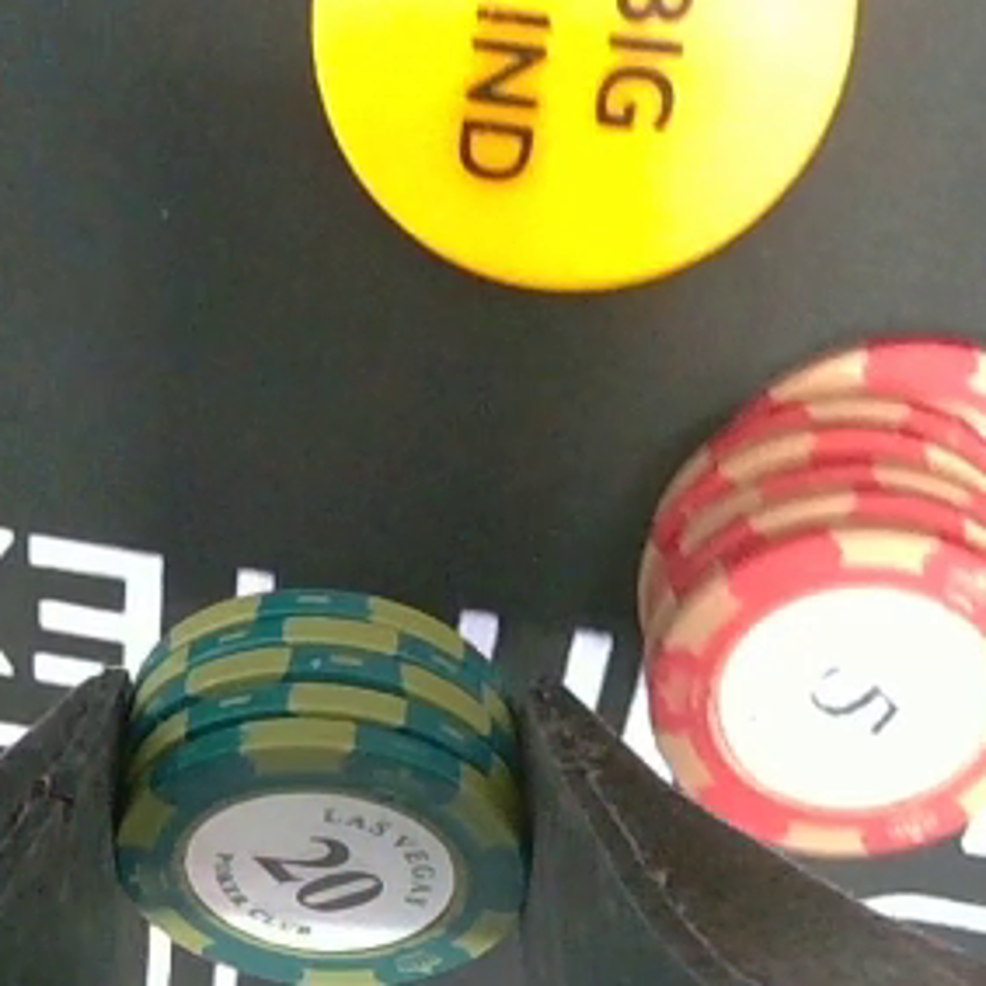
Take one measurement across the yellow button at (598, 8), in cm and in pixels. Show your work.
Actual span ≈ 4.8 cm
Edge pixels: (315, 8), (855, 8)
Apparent span = 855 - 315 = 540 px
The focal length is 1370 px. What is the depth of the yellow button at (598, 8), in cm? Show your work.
Depth = focal length * actual span / apparent span = 1370 * 4.8 / 540 = 12.2 cm
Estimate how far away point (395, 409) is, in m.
0.149
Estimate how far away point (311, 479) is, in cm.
15.5
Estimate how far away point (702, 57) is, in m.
0.123
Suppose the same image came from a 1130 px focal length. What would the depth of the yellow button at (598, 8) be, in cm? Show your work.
Depth = focal length * actual span / apparent span = 1130 * 4.8 / 540 = 10.0 cm
